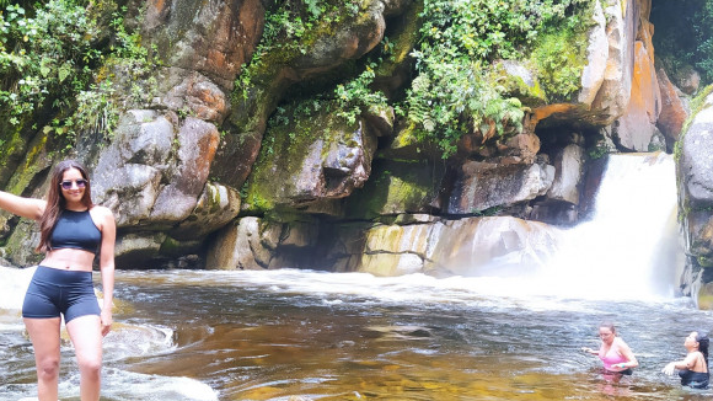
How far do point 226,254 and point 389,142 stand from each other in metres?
5.38

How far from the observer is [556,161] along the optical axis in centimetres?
1813

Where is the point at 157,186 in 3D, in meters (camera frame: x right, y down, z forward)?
(-4.50, -0.31, 14.11)

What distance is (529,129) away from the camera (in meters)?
16.9

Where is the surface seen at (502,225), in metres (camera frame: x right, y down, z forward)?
(3.86, 0.67, 16.04)

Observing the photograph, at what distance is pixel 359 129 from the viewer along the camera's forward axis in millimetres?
16148

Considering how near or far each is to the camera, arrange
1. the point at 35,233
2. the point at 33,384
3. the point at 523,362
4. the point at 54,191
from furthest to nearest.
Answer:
the point at 35,233
the point at 523,362
the point at 33,384
the point at 54,191

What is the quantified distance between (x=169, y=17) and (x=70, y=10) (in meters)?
2.12

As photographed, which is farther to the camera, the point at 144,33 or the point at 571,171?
the point at 571,171

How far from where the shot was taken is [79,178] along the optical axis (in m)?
3.50

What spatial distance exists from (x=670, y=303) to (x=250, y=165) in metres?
10.8

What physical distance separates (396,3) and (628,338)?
1049 centimetres

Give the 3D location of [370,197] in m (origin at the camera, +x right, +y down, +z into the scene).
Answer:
(0.42, -0.08, 17.86)

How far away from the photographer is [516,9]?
16.3 metres

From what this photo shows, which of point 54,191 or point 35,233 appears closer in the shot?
point 54,191

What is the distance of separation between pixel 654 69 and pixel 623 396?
20551mm

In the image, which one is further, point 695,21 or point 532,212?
point 695,21

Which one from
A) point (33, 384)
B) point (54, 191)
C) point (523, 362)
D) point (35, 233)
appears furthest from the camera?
point (35, 233)

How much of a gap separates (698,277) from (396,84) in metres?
9.04

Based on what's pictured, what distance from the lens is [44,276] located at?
3402 millimetres

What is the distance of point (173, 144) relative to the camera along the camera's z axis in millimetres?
14390

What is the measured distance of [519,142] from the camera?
16.8 m

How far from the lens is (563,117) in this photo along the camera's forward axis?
56.8 ft
